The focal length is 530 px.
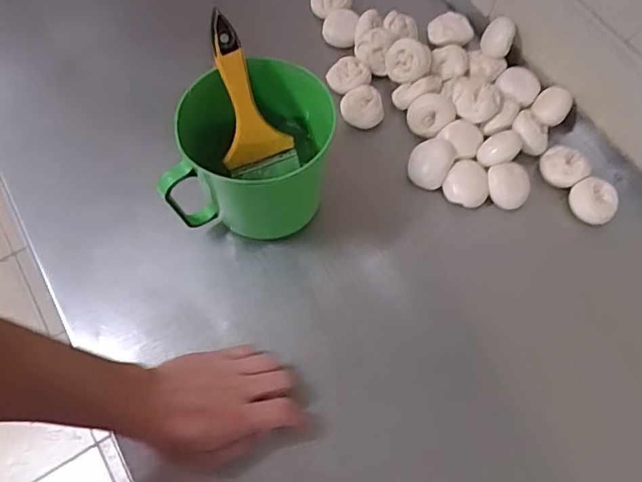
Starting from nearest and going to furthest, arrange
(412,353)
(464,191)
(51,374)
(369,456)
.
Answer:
1. (51,374)
2. (369,456)
3. (412,353)
4. (464,191)

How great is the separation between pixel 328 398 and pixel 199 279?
18.2 centimetres

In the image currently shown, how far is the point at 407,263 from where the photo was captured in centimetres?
59.2

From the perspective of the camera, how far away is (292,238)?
1.957 feet

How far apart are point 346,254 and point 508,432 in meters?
0.24

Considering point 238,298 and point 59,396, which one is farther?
point 238,298

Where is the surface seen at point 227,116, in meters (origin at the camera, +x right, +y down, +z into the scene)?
(-0.097, -0.130, 0.554)

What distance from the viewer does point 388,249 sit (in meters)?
0.60

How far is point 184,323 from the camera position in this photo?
1.782 feet

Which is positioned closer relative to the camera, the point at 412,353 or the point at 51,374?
the point at 51,374

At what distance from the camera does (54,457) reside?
129.1 cm

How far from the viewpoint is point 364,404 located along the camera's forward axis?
0.52 metres

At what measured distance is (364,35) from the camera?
68.4 cm

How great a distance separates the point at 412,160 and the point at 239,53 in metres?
0.24

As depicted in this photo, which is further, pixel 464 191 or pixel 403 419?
pixel 464 191

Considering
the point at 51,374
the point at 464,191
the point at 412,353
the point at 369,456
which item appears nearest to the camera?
the point at 51,374

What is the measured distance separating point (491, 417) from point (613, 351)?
216mm

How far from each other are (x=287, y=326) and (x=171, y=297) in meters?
0.12

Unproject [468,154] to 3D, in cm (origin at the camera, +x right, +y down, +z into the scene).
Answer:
(16.9, -9.9, 61.2)

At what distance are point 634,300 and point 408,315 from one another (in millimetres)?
271

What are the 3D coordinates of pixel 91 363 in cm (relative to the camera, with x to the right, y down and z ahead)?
(-19.4, 10.3, 44.9)

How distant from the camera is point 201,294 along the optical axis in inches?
21.88

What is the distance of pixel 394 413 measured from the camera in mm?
513
